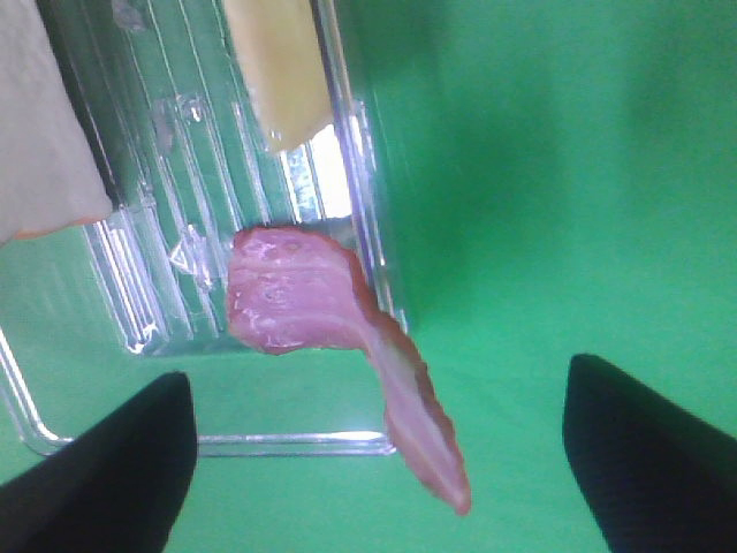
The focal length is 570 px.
From this vantage point, how far off is point (363, 63)? No need to be exact. Reply in plain English.
Along the camera's viewing axis, point (363, 63) is 181 millimeters out.

Distance of the pink-red bacon strip at (324, 312) from the lens? No need to be exact. Reply in plain English.
The estimated depth of the pink-red bacon strip at (324, 312) from the camera is 194 millimeters.

the depth at point (419, 257)? No need to be exact. Reply in plain English.
The range from the camera to point (419, 257) is 201 millimeters.

the depth at point (10, 297)? No need to be exact. Reply in plain English.
The distance from the camera to point (10, 297) is 248 millimeters.

Which is closer to where the photo was taken from, point (130, 283) or point (104, 449)? Reply in plain English.
Comparing point (130, 283) and point (104, 449), the smaller distance from the camera belongs to point (104, 449).

Need the farther of point (516, 485) and point (699, 255) from the camera. Reply in plain English.
Between point (516, 485) and point (699, 255), the one lying at greater depth is point (516, 485).

Point (419, 257) and the pink-red bacon strip at (324, 312): distance? No need to be exact. Reply in plain English.
Point (419, 257) and the pink-red bacon strip at (324, 312) sit about 39 millimeters from each other.

